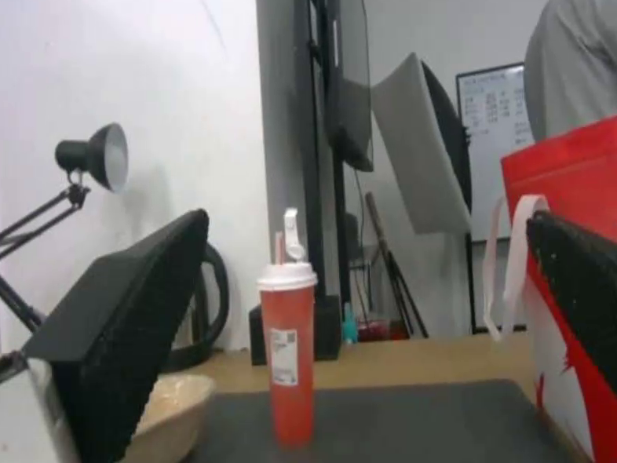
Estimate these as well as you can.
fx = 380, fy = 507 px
the spot at <242, 27> depth from viewpoint:
99.9 cm
the spot at <177, 151> depth from viewpoint:
105.1 cm
the spot at <289, 89> depth from viewpoint:
120.8 cm
